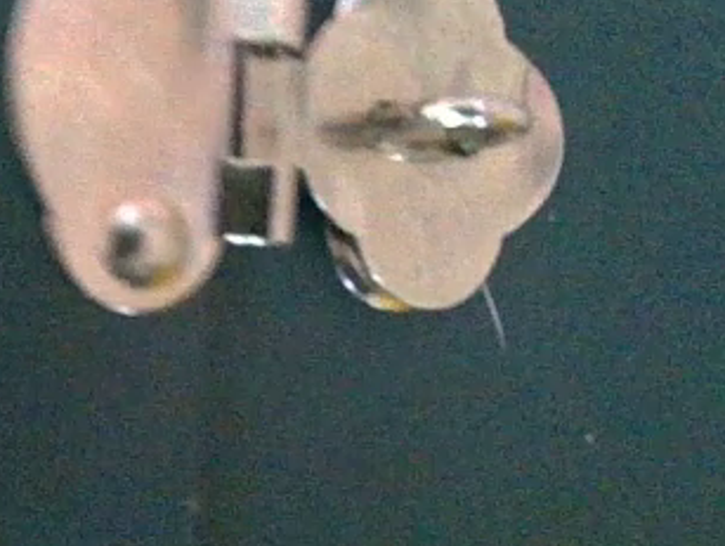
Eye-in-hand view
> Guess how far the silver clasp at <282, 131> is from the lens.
6.0 centimeters
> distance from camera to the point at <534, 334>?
7.5 centimeters
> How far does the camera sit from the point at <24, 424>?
5.2 centimeters
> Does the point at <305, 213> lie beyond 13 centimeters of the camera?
nope
